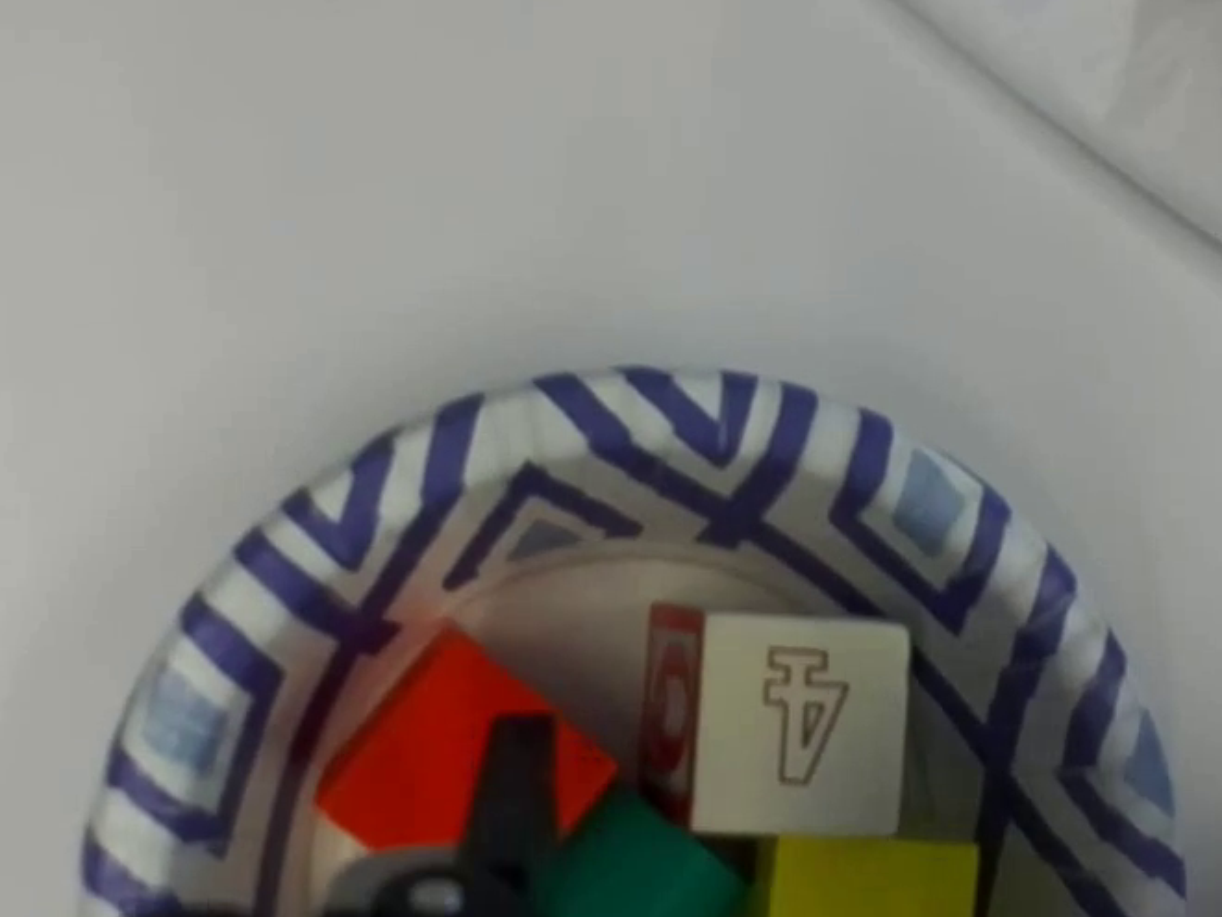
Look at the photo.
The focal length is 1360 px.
**If a horizontal line sweeps down the photo from its top edge, which would it touch first, the larger yellow block @ (861, 899) or the cube @ (771, 741)?**
the cube

**If the photo is revealed on screen with an upward wipe, which of the larger yellow block @ (861, 899) or the cube @ (771, 741) shows up first?**
the larger yellow block

**If the larger yellow block @ (861, 899) were moved to the other side of the green block @ (639, 890), which way would it travel in the picture, left or right?**
left

**If someone named the wrong side of the larger yellow block @ (861, 899) for the green block @ (639, 890) from the camera's view, which side would a correction say: left or right?**
left

